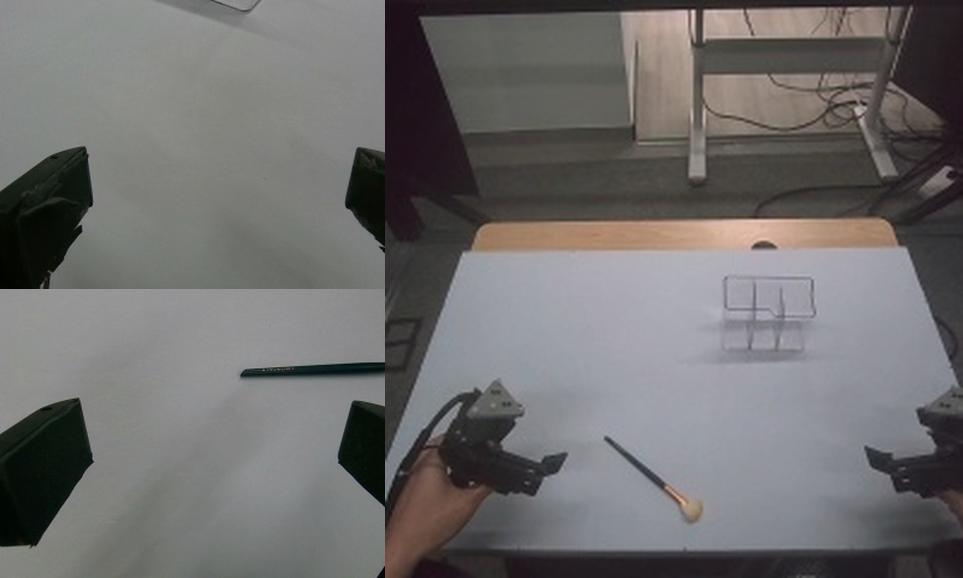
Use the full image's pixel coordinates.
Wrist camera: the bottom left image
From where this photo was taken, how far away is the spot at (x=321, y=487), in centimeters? roughly 16.2 cm
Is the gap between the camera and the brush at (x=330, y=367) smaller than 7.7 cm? no
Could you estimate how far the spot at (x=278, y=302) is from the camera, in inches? roughly 8.2 in
